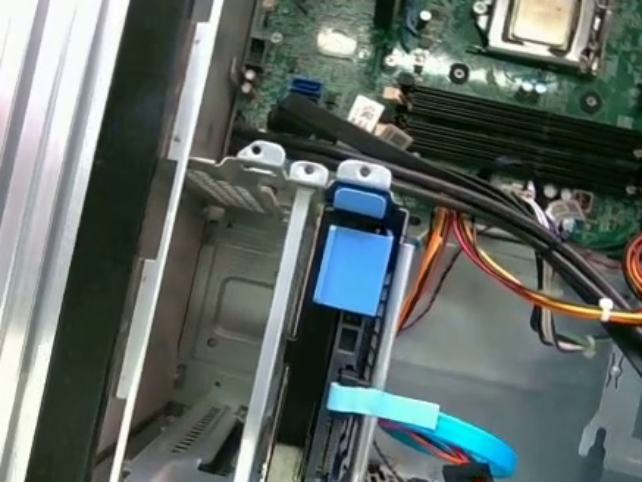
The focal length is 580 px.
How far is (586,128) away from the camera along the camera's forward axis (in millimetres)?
330

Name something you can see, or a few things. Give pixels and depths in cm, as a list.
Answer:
- disk [345,365]: 19.1 cm

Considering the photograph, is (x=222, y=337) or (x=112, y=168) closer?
(x=112, y=168)

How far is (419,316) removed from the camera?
1.113 ft

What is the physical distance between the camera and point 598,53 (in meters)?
0.34

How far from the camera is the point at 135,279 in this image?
0.18 meters

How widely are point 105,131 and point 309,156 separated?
0.372 ft

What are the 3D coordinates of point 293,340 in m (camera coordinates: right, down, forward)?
(-0.009, 0.033, 0.191)

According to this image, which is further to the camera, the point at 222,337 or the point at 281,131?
the point at 222,337

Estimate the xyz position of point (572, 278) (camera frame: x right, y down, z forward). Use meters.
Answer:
(0.113, 0.017, 0.265)

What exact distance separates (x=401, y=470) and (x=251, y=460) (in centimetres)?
17.2

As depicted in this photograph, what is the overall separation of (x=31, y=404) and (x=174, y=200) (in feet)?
0.78

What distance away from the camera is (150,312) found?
17.9 centimetres

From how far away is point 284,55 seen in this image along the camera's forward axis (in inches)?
13.36

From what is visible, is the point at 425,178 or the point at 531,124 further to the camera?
the point at 531,124

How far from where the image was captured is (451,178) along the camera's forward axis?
269 mm

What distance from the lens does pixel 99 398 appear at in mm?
170

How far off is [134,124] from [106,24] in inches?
8.82
